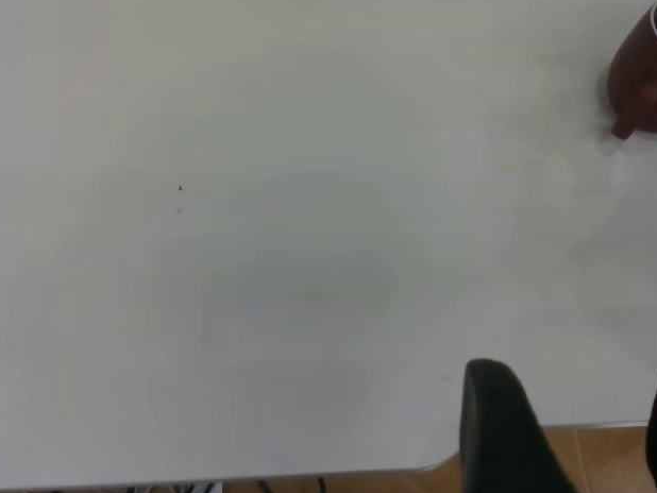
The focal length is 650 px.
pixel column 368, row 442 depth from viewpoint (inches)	17.8
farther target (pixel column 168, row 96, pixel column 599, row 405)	pixel column 168, row 96
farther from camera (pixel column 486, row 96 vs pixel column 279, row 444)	pixel column 486, row 96
